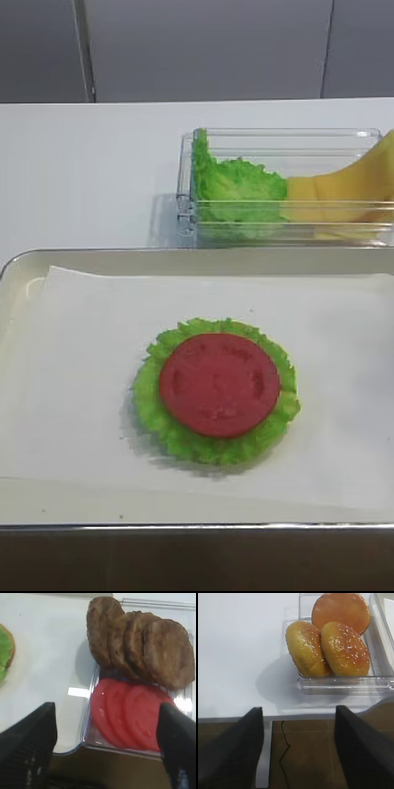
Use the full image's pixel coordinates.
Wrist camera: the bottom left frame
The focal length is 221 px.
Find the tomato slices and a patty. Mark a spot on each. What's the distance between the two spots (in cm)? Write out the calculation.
Tomato slices: at (131, 714), depth ~ 24.2 cm
Patty: at (169, 653), depth ~ 26.8 cm
Gap across the image ~ 8.4 cm
Depth gap = 26.8 - 24.2 = 2.6 cm
Total distance = sqrt(gap across the image**2 + depth gap**2) = sqrt(8.4**2 + 2.6**2) = 8.8 cm
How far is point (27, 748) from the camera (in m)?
0.083
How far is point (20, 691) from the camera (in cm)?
31.3
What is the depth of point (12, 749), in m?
0.071
